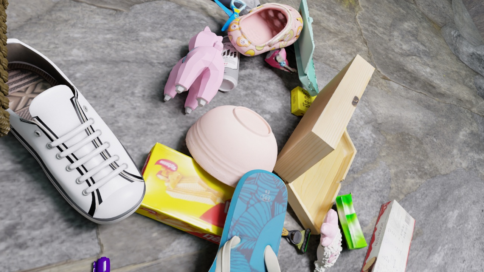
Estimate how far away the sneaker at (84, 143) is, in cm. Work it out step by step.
Edges: (7, 40), (139, 206)
Actual span across the line of sight: about 24.1 cm
Span in pixels = sqrt((139 - 7)^2 + (206 - 40)^2) = 212 px
Focal length: about 350 px
Distance from the camera = focal length * actual span / span in pixels = 350 * 24.1 / 212 = 39.8 cm
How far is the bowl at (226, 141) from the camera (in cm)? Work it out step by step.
Edges: (185, 143), (277, 143)
Actual span across the line of sight: about 14.1 cm
Span in pixels = 277 - 185 = 92 px
Distance from the camera = focal length * actual span / span in pixels = 350 * 14.1 / 92 = 53.6 cm
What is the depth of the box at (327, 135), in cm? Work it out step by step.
Edges: (363, 58), (293, 210)
Actual span across the line of sight: about 31.1 cm
Span in pixels = sqrt((363 - 293)^2 + (210 - 58)^2) = 167 px
Distance from the camera = focal length * actual span / span in pixels = 350 * 31.1 / 167 = 65.2 cm
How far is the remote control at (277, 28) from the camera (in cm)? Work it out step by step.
Edges: (271, 2), (271, 50)
Actual span across the line of sight: about 10.6 cm
Span in pixels = 50 - 2 = 48 px
Distance from the camera = focal length * actual span / span in pixels = 350 * 10.6 / 48 = 77.3 cm
